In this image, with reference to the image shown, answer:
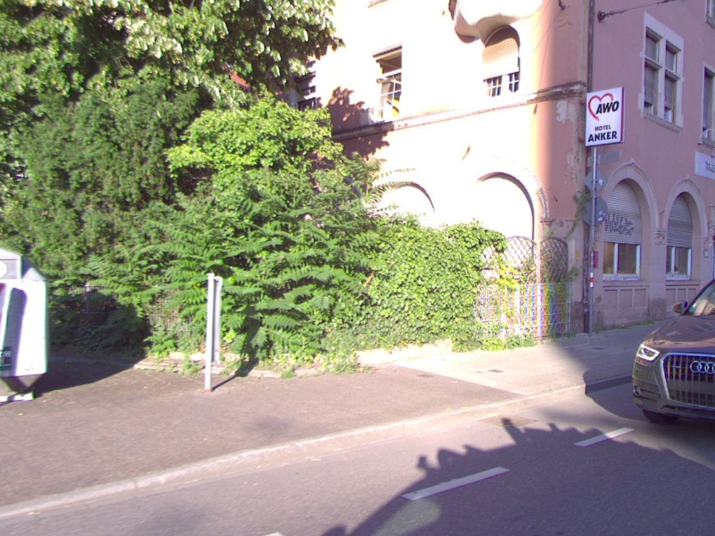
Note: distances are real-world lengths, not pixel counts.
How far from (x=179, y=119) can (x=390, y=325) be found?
14.6ft

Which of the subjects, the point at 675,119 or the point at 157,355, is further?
the point at 675,119

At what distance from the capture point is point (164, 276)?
369 inches

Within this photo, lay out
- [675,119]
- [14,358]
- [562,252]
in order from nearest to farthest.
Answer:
[14,358] < [562,252] < [675,119]

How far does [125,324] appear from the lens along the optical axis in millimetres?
9105

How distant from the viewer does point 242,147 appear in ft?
29.7

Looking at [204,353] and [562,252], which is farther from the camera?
[562,252]

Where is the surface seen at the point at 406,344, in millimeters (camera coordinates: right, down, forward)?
(769, 1146, 9637)

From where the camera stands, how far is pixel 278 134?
30.7 ft

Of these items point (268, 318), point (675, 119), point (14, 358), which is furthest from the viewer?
point (675, 119)

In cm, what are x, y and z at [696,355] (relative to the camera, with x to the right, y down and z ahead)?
(306, 77, 546)

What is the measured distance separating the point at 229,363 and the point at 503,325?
17.8 feet

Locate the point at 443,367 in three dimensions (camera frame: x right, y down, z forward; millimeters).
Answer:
(1238, 1374, 8921)

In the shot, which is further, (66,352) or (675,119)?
(675,119)

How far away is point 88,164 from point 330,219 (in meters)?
4.19

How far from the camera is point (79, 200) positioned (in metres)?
10.0

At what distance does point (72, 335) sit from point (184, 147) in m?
3.27

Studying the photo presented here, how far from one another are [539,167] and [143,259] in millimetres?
8821

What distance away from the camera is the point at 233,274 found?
343 inches

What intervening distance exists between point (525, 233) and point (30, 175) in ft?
28.4

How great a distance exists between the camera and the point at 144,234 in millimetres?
9624

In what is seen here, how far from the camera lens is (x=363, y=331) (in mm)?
9219

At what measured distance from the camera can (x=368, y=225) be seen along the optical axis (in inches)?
380
